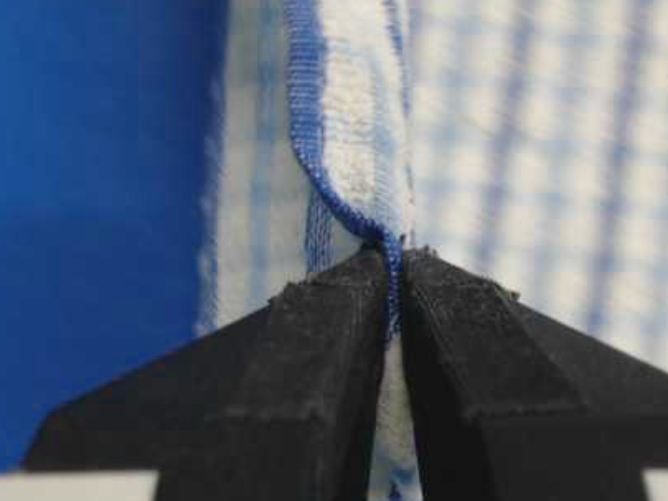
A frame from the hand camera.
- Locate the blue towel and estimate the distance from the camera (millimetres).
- [607, 96], 239 millimeters
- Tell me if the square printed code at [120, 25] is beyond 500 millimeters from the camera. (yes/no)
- square printed code not visible
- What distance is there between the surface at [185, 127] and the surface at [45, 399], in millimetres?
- 69 millimeters
